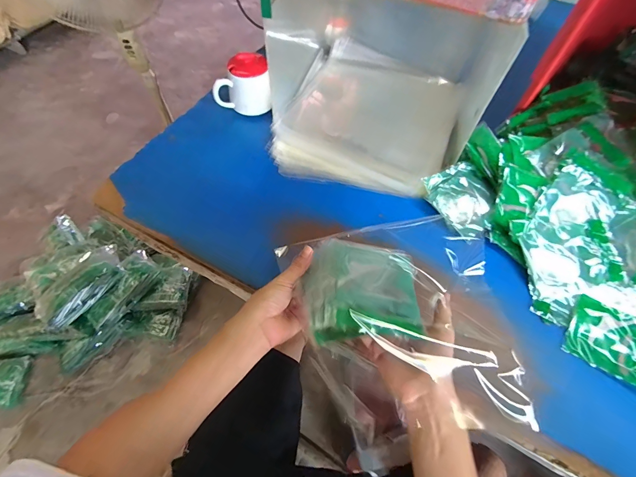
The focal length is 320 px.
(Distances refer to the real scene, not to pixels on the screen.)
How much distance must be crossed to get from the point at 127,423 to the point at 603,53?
1133 millimetres

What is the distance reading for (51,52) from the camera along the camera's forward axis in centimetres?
205.6

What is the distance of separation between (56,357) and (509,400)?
1.416m

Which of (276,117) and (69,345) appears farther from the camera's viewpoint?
(69,345)

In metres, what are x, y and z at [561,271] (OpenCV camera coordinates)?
(0.386, 0.053, 0.499)

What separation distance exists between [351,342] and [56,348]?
1224mm

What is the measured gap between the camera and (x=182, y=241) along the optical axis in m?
0.625

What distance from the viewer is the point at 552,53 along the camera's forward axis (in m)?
0.524

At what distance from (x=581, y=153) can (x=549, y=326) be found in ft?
0.938

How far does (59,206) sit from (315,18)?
1.459 meters

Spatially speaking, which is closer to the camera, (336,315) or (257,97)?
(336,315)

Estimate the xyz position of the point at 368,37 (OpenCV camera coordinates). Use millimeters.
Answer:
(118, -471, 738)

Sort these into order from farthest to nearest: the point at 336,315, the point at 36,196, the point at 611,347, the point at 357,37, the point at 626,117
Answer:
the point at 36,196, the point at 357,37, the point at 626,117, the point at 611,347, the point at 336,315

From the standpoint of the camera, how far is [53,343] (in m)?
1.125

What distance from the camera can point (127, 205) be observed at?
57.1 cm

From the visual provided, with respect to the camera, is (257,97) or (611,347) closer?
(611,347)

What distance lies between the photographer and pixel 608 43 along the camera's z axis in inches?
28.99

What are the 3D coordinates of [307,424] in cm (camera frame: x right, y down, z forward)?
(-3.4, 62.9, 106.6)

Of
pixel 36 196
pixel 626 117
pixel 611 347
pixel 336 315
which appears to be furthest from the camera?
pixel 36 196

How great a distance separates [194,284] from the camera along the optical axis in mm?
1273

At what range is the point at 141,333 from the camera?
3.861 ft

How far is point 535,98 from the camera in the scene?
2.014ft

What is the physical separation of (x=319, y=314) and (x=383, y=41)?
681mm
